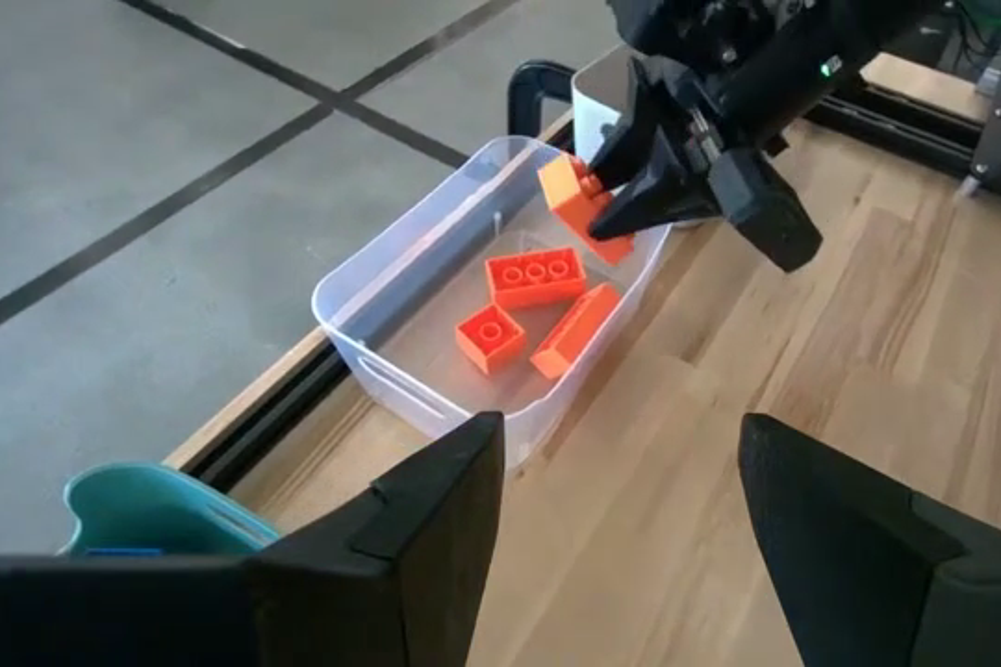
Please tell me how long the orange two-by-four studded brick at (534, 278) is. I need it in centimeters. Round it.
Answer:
7 cm
